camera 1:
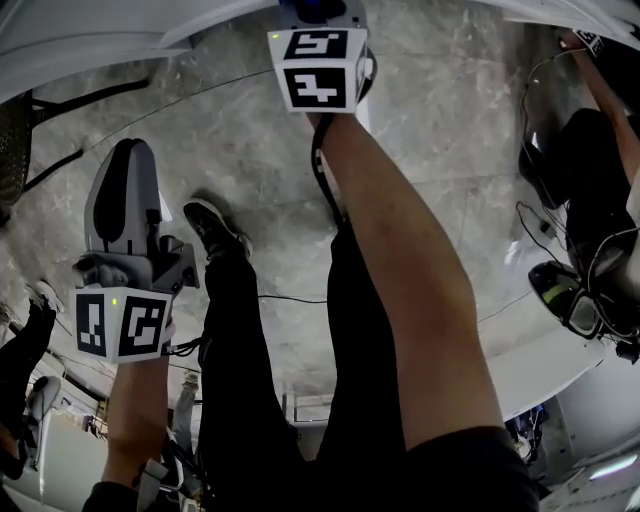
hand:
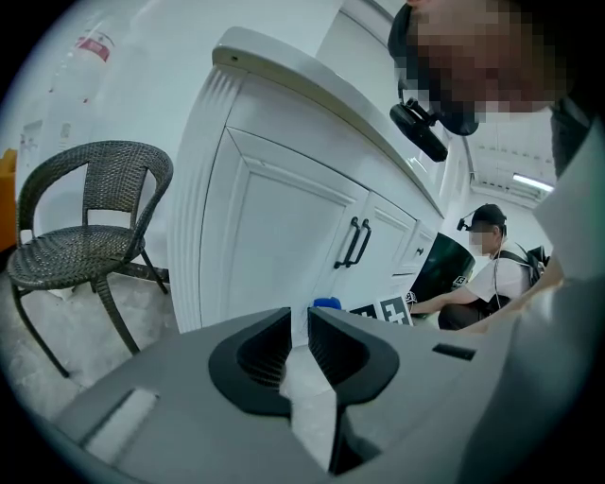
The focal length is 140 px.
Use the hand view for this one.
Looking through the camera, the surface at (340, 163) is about 23.3 centimeters away.
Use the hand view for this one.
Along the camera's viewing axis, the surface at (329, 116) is 19.3 centimeters out.
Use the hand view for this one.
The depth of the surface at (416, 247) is 48.9 centimeters.
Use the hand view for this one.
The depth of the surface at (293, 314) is 32.2 centimeters.
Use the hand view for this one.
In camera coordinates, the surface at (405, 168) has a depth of 29.5 centimeters.
